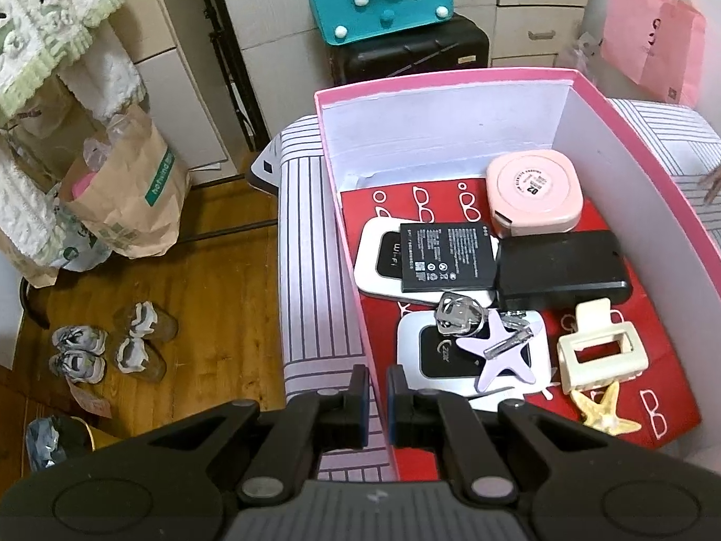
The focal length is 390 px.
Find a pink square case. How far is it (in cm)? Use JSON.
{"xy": [533, 190], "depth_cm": 26.9}
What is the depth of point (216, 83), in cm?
105.9
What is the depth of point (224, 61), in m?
1.024
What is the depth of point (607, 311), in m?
0.213
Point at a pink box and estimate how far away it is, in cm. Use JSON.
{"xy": [674, 206], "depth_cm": 18.8}
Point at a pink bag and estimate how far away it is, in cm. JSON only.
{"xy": [653, 54], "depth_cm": 66.7}
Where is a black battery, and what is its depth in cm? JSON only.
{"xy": [446, 258], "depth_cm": 26.0}
